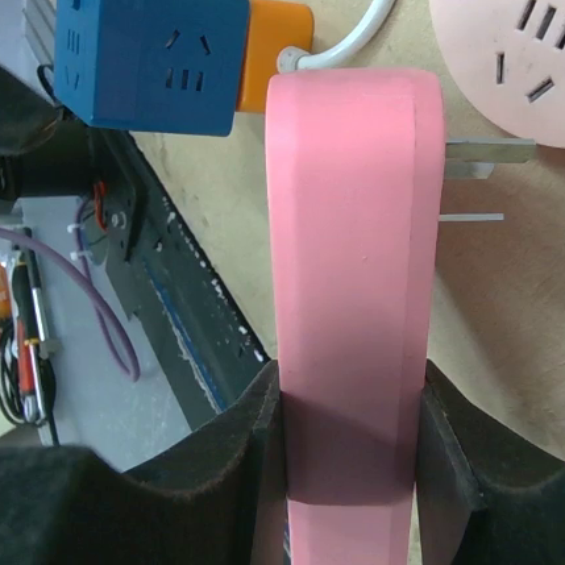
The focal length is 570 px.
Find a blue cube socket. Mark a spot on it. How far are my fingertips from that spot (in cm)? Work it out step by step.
Where the fingertips would meet: at (355, 358), depth ≈ 14.8 cm
Blue cube socket: at (152, 28), depth ≈ 21.1 cm
Ahead = object depth − fingertip depth = 21.1 − 14.8 = 6.3 cm
Right of the fingertips ≈ -7.6 cm
Down from the fingertips ≈ -11.1 cm
Total distance = √(ahead² + right² + down²) = √(6.3² + (-7.6)² + (-11.1)²) = 14.9 cm
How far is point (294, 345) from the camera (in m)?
0.108
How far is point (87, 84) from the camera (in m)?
0.213
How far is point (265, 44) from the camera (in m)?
0.240
